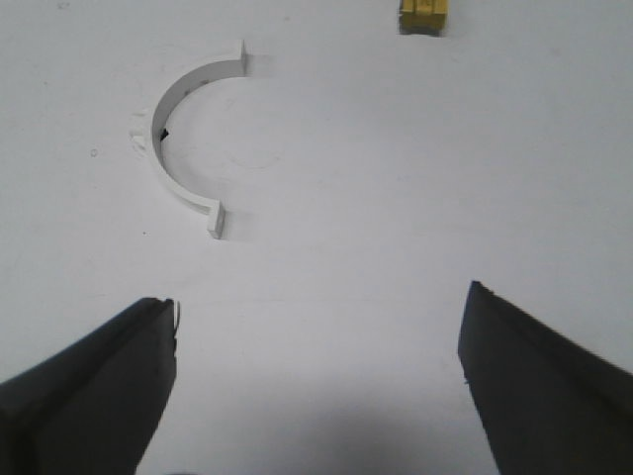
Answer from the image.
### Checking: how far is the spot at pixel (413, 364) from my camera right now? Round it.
12in

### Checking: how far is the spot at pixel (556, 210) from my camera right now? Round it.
13in

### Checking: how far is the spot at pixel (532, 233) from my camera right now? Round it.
13in

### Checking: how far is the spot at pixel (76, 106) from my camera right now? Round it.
14in

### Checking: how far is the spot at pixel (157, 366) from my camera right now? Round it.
4in

